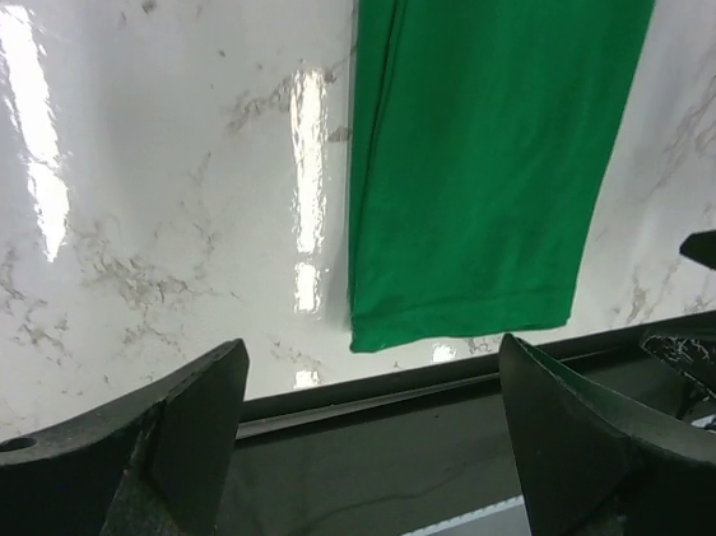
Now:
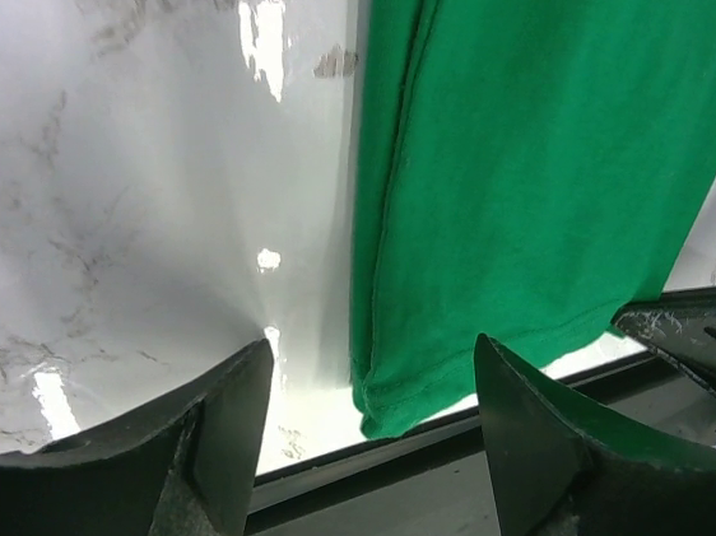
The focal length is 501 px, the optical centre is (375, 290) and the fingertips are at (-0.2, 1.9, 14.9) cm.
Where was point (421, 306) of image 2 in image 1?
[387, 270]
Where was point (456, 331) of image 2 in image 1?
[413, 291]
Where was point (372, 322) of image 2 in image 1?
[355, 277]
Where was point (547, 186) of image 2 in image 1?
[468, 201]
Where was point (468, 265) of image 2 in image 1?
[419, 249]
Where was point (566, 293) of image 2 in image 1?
[491, 274]
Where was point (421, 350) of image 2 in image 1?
[387, 299]
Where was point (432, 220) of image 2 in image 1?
[393, 218]
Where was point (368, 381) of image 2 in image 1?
[352, 313]
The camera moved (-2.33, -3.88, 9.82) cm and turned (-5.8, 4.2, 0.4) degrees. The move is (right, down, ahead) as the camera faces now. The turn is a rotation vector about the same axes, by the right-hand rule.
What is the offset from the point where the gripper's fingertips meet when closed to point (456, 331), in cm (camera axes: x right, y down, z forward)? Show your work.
Match in image 1: (413, 291)
Lens distortion: small
Corrected for the turn = (413, 291) rotated by (5.8, -4.2, -0.4) degrees = (376, 240)
Parallax in y = 240 − 331 = -91 px
Pixels from centre = 240 − 290 = -50 px
Depth = (focal length × move down − pixels from centre × move ahead) / parallax = (501 × (-3.88) − (-50) × 9.82) / (-91) = (-1943.88 − (-491)) / (-91) = -1452.88 / (-91) = 16.0 cm
Right of the camera = (x − centre x) × depth / focal length = (456 − 375) × 16.0 / 501 = 2.6 cm
Down from the camera = (y − centre y) × depth / focal length = (331 − 290) × 16.0 / 501 = 1.3 cm
Offset = (right, down, depth) − fingertips = (2.6, 1.3, 16.0) − (-0.2, 1.9, 14.9) = (2.8, -0.6, 1.1) cm
Is that point where the fingertips would close? maybe
